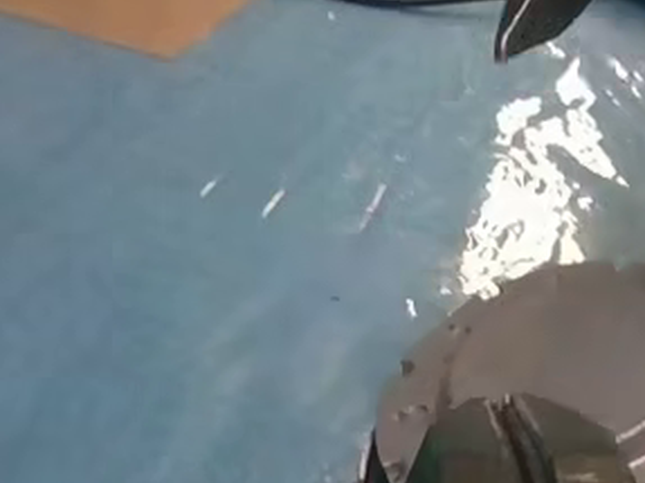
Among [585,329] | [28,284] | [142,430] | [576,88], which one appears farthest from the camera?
[576,88]

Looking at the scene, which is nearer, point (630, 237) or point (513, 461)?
point (513, 461)

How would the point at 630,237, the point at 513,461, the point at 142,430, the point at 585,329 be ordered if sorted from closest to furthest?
1. the point at 513,461
2. the point at 585,329
3. the point at 142,430
4. the point at 630,237

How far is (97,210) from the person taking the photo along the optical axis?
324 mm

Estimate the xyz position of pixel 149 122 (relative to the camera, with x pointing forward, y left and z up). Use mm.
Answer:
(374, 69, 47)

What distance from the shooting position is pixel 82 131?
1.193 ft

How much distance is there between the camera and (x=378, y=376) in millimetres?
273

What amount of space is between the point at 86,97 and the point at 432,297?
0.174 meters

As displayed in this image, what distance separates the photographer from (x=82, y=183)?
1.103 feet

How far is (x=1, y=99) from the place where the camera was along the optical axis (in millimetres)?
376

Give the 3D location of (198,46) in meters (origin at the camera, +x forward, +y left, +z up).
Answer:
(0.434, 0.057, 0.090)

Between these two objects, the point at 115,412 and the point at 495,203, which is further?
the point at 495,203

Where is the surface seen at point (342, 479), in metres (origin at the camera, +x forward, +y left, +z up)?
(0.238, -0.006, -0.066)

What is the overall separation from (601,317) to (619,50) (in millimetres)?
346

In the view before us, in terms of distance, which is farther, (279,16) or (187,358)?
(279,16)

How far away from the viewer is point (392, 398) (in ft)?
0.672

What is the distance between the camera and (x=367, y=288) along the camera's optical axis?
30.7cm

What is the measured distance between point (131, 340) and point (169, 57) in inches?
7.37

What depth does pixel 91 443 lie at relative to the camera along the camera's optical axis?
241mm

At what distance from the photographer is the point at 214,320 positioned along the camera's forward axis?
0.286 metres

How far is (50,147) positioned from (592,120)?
247 mm

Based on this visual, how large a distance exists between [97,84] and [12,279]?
0.425ft

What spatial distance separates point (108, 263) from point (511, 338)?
6.08 inches
